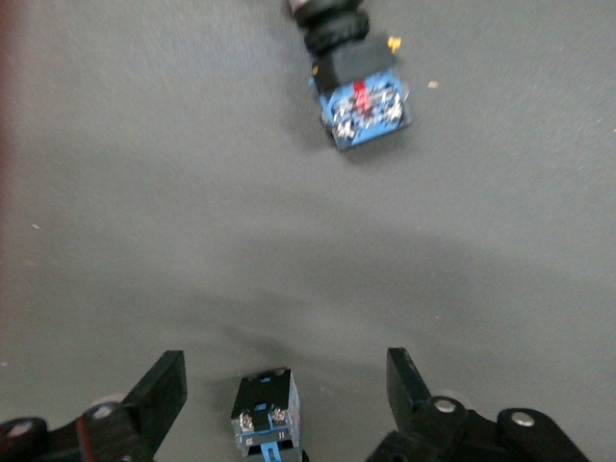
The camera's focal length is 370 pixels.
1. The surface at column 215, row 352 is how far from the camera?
roughly 21.1 centimeters
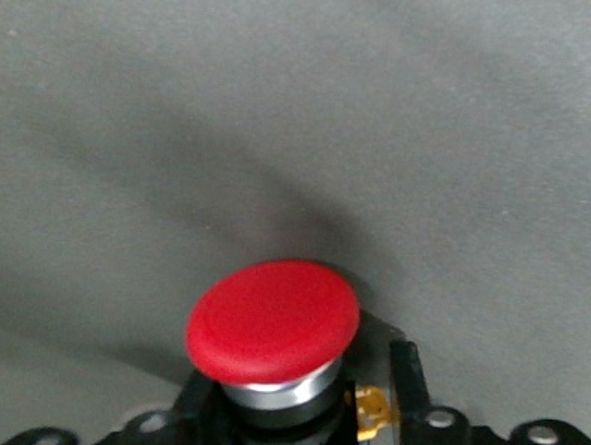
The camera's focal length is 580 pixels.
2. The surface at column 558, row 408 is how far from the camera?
roughly 16.2 centimeters
